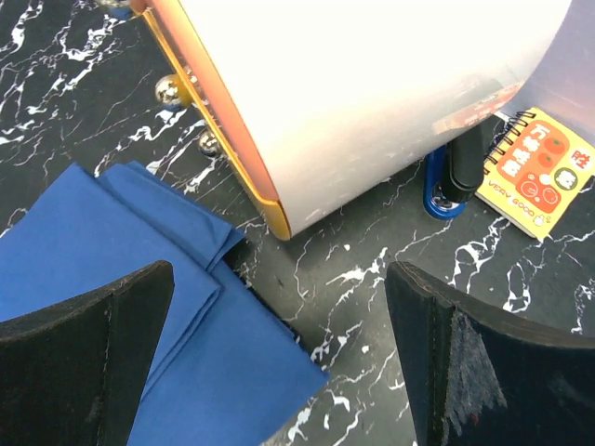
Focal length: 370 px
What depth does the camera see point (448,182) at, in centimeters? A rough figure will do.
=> 29 cm.
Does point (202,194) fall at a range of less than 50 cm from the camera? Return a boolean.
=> True
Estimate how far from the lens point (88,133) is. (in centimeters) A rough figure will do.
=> 38 cm.
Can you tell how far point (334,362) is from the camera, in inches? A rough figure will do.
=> 12 in.
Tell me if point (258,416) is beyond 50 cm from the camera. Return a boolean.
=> False
